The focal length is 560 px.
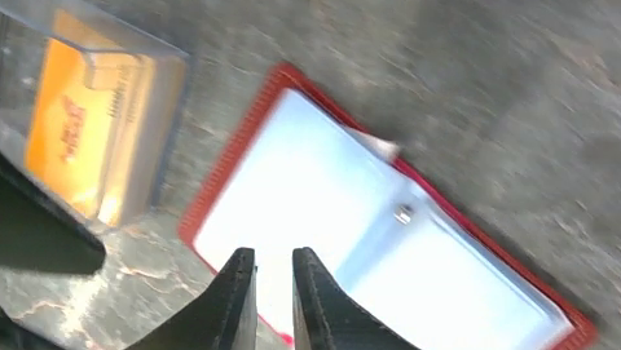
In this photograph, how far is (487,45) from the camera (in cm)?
20.1

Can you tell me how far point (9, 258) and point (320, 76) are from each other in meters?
0.135

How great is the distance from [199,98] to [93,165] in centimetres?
5.9

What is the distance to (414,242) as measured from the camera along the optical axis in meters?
0.220

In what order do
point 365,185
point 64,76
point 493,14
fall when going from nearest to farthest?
point 493,14 < point 365,185 < point 64,76

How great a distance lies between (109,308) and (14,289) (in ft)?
0.298

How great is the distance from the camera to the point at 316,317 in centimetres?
9.5

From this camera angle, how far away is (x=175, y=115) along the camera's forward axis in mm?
267

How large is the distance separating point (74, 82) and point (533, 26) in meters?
0.195

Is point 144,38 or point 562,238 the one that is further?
point 144,38

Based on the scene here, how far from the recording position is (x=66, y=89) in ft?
0.850

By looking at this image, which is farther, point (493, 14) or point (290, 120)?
point (290, 120)

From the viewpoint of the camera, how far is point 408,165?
0.220 metres

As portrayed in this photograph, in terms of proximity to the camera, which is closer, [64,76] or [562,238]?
[562,238]

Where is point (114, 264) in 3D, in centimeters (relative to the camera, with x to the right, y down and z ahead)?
(-11.1, 5.1, 30.9)

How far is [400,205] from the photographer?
8.58 inches

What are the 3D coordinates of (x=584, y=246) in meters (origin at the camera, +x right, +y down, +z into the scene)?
(0.094, 0.025, 0.198)

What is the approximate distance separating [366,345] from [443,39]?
151mm

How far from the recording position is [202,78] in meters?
0.258

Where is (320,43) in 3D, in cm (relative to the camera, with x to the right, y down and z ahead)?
(0.4, -5.3, 22.9)

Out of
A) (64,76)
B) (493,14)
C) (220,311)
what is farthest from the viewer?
(64,76)

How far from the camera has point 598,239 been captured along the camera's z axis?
195 millimetres

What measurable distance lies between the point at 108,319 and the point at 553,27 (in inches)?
10.76
